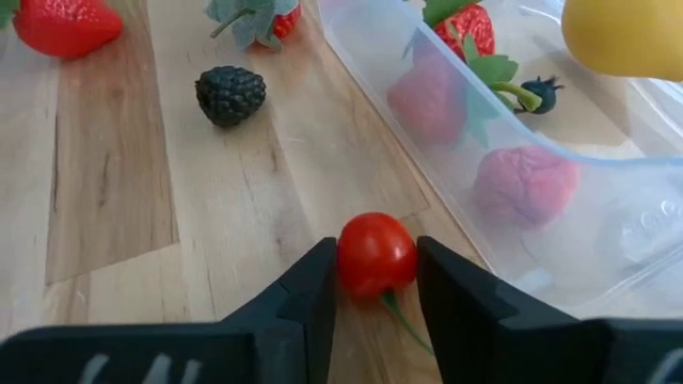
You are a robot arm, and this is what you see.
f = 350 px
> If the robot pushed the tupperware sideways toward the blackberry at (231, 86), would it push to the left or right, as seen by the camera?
left
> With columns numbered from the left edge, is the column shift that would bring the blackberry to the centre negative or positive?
positive
